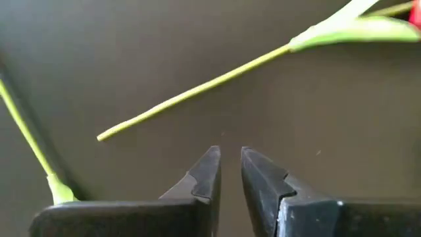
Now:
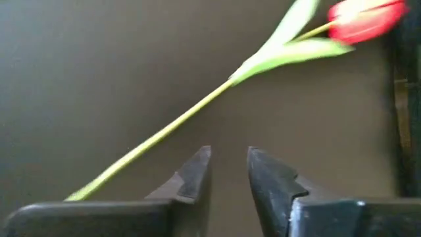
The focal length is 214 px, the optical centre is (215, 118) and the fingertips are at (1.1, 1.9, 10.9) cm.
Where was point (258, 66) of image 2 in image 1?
[322, 35]
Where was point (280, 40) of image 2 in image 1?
[352, 13]
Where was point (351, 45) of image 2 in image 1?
out of view
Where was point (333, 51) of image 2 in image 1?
[406, 35]
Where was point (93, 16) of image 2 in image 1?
out of view
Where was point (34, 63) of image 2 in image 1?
out of view
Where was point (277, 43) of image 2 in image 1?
[348, 15]
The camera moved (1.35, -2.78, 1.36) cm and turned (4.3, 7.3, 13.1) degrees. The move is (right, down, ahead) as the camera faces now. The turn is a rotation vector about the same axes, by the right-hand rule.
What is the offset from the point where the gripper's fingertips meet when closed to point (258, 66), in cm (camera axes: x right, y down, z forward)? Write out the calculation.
Same point in image 1: (322, 35)
Lens distortion: small
With the camera's turn undone = (322, 35) rotated by (-4.3, -7.3, -13.1) degrees = (270, 39)
Parallax in y = 39 - 66 = -27 px
Pixels from centre = 39 - 118 = -79 px
Depth = (focal length × move down - pixels from centre × move ahead) / parallax = (214 × (-2.78) - (-79) × 1.36) / (-27) = (-594.92 - (-107.44)) / (-27) = -487.48 / (-27) = 18.1 cm
Right of the camera = (x - centre x) × depth / focal length = (258 - 215) × 18.1 / 214 = 3.6 cm
Down from the camera = (y - centre y) × depth / focal length = (66 - 118) × 18.1 / 214 = -4.4 cm
From the fingertips = (right, down, depth) - fingertips = (3.6, -4.4, 18.1) - (1.1, 1.9, 10.9) = (2.5, -6.3, 7.2) cm
Between the fingers? no
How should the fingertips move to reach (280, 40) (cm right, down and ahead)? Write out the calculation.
Same point in image 1: (352, 13)
Lens distortion: small
With the camera's turn undone = (352, 13) rotated by (-4.3, -7.3, -13.1) degrees = (290, 15)
Parallax in y = 15 - 40 = -25 px
Pixels from centre = 15 - 118 = -103 px
Depth = (focal length × move down - pixels from centre × move ahead) / parallax = (214 × (-2.78) - (-103) × 1.36) / (-25) = (-594.92 - (-140.08)) / (-25) = -454.84 / (-25) = 18.2 cm
Right of the camera = (x - centre x) × depth / focal length = (280 - 215) × 18.2 / 214 = 5.5 cm
Down from the camera = (y - centre y) × depth / focal length = (40 - 118) × 18.2 / 214 = -6.6 cm
From the fingertips = (right, down, depth) - fingertips = (5.5, -6.6, 18.2) - (1.1, 1.9, 10.9) = (4.4, -8.5, 7.3) cm
Between the fingers? no
